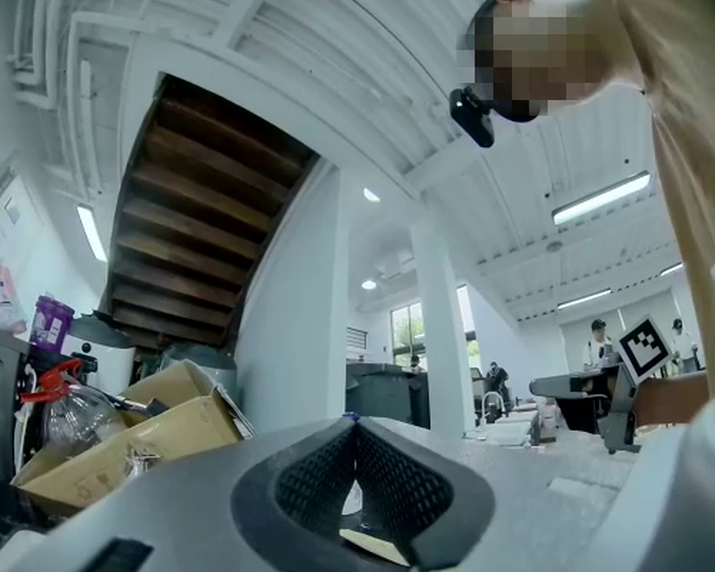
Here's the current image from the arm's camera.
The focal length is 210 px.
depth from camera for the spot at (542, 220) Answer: Approximately 2138 millimeters.
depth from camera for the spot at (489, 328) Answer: Approximately 5510 millimeters.
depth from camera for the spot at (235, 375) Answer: Approximately 1355 millimeters.
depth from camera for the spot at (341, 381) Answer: Approximately 880 millimeters.
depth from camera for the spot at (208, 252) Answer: Approximately 1713 millimeters.
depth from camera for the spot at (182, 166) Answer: Approximately 1269 millimeters.
